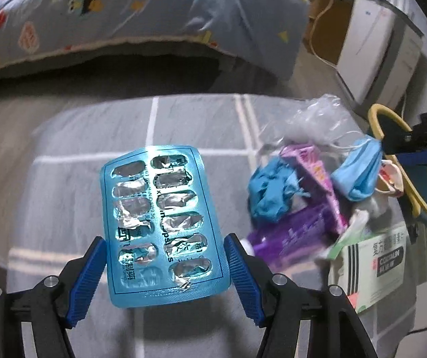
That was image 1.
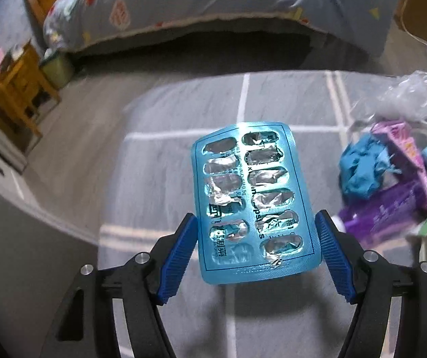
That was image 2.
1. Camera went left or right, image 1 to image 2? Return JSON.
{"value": "left"}
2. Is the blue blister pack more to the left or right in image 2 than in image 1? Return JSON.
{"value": "right"}
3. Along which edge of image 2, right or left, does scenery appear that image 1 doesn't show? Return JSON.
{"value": "left"}
